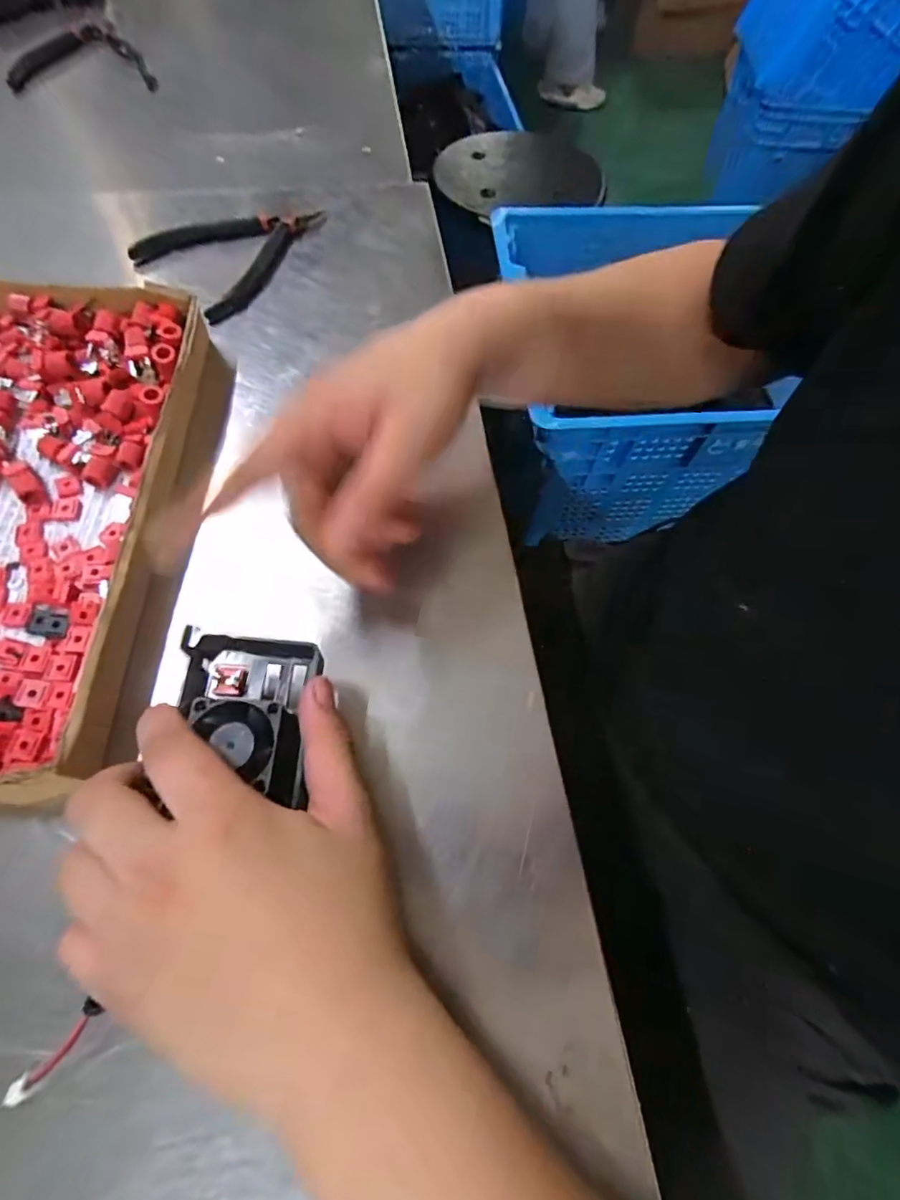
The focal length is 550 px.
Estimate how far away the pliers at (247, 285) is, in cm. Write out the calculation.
Edges: (127, 249), (326, 219)
Actual size parallel to the image plane: about 15.7 cm
Size in pixels = sqrt((326 - 127)^2 + (249 - 219)^2) = 201 px
Depth = focal length * actual size / size in pixels = 550 * 15.7 / 201 = 43.0 cm
